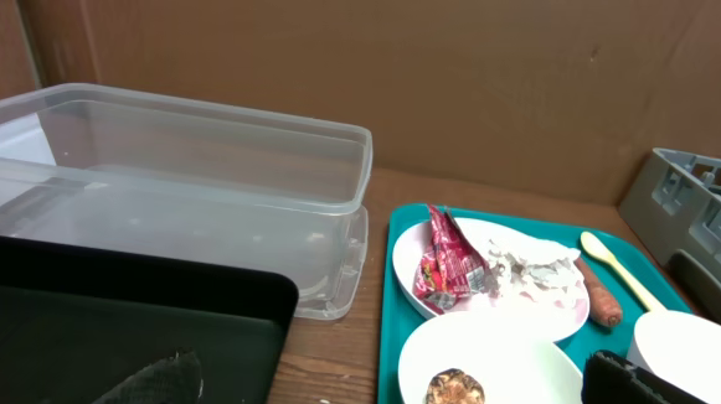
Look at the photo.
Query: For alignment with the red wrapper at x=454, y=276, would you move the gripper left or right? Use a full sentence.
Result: Relative to the gripper, the red wrapper at x=454, y=276 is on the right.
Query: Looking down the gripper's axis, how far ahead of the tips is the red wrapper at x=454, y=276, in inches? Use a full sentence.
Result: The approach depth from the fingertips to the red wrapper at x=454, y=276 is about 9.2 in.
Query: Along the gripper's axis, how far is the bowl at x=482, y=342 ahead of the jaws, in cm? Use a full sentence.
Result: The remaining forward travel before the fingers are even with the bowl at x=482, y=342 is 14.7 cm.
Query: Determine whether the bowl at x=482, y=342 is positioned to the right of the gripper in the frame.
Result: yes
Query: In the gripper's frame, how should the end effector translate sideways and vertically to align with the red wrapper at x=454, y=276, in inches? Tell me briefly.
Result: You'd move 2.2 in right and 5.1 in down.
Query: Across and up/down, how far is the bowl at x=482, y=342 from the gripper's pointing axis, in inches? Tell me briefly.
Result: Move the gripper 2.5 in right and 5.0 in down.
